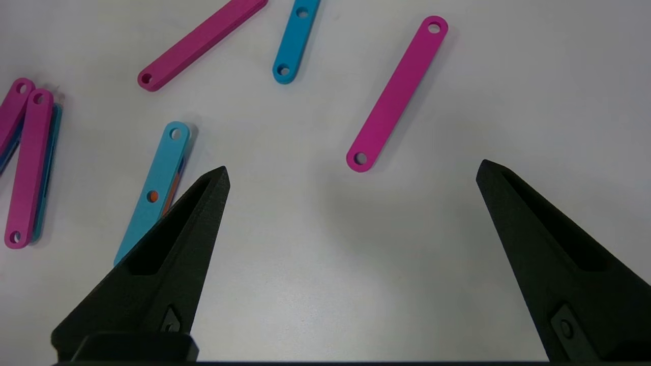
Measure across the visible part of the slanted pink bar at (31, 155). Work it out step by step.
Physical size ≈ 12.8 cm
Edges: (16, 248), (43, 89)
Size in the image = √((43 - 16)² + (248 - 89)²) = 161 px
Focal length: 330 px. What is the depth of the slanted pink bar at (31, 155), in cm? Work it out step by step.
Distance = focal length · physical size / size in the image = 330 · 12.8 / 161 = 26.2 cm
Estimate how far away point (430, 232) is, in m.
0.231
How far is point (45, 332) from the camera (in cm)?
25.0
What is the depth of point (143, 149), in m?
0.264
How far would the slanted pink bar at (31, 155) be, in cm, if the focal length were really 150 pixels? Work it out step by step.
Distance = focal length · physical size / size in the image = 150 · 12.8 / 161 = 11.9 cm
